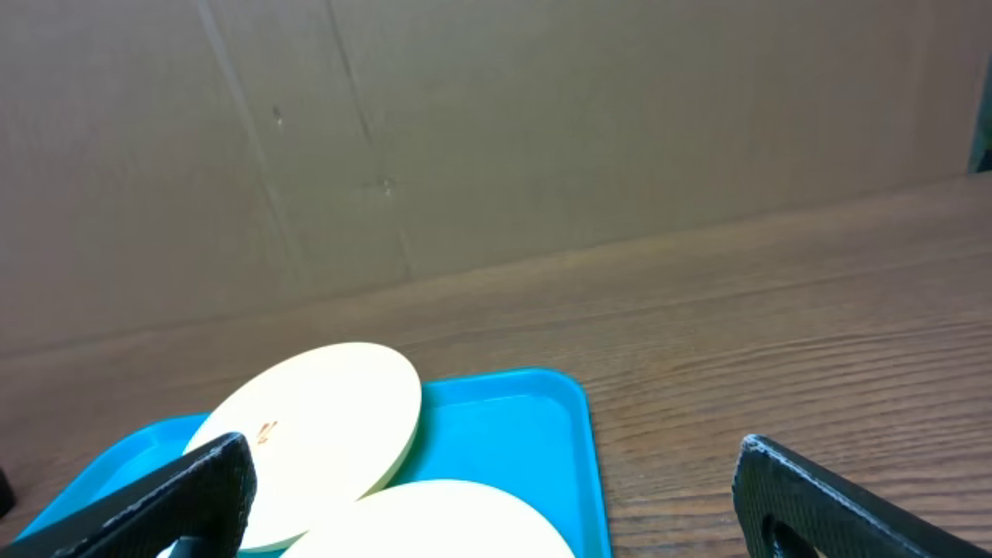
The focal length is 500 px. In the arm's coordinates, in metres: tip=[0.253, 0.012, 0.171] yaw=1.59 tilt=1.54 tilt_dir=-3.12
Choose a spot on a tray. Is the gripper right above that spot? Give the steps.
Tray: pixel (504, 433)
Where the gripper would land: below the picture
Gap right in the picture: about -0.033 m
Gap up in the picture: about 0.204 m
Picture right, in the arm's axes = (cos(yaw), sin(yaw)) = (cos(1.59), sin(1.59)) = (-0.019, 1.000)
Picture up, in the arm's axes = (-sin(yaw), cos(yaw)) = (-1.000, -0.019)
Move = gap right * picture right + gap up * picture up = -0.033 * (-0.019, 1.000) + 0.204 * (-1.000, -0.019) = (-0.203, -0.037) m
New position = tip + move = (0.253, 0.012) + (-0.203, -0.037) = (0.050, -0.025) m
Length of the move = sqrt((-0.203)^2 + (-0.037)^2) = 0.206 m
Lined up (within 0.02 m)? 0.206 >= 0.02, so no
